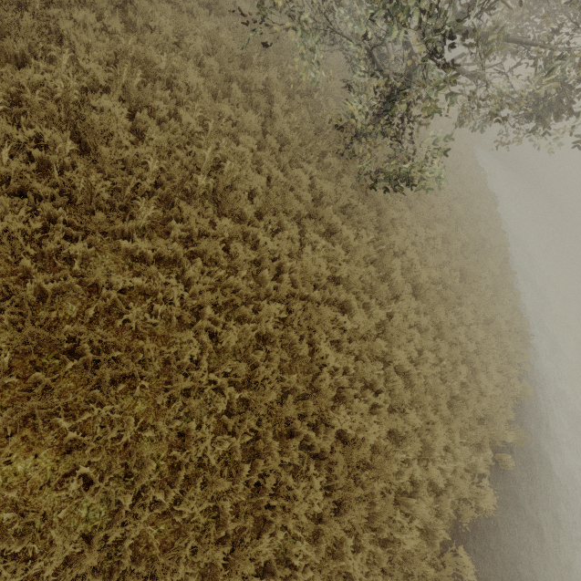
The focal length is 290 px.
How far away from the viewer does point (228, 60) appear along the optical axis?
839cm

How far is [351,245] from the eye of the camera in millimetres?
8727

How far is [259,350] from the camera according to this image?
5386mm

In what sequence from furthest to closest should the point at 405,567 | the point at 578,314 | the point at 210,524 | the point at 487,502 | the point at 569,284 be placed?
the point at 569,284
the point at 578,314
the point at 487,502
the point at 405,567
the point at 210,524

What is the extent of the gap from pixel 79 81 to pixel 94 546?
693 cm

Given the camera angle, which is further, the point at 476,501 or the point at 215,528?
the point at 476,501

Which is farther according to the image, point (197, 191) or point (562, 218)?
point (562, 218)

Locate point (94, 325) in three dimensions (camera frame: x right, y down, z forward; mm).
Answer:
(-2818, 497, 4194)

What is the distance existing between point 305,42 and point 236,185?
4.08 m

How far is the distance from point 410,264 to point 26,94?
10.6 metres

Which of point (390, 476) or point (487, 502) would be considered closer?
point (390, 476)

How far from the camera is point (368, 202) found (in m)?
9.99

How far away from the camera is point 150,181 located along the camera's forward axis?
17.3ft

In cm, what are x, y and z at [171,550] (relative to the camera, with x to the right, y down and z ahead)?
(-152, 334, 374)

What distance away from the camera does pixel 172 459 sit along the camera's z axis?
13.6 ft

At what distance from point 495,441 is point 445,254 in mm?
7213

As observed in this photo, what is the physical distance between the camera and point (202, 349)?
4.96m

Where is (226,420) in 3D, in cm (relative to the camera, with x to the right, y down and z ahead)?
(-103, 210, 470)

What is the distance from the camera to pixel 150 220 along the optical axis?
509 cm

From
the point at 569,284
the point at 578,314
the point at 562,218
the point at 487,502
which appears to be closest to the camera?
the point at 487,502

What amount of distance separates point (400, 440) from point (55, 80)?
33.1ft
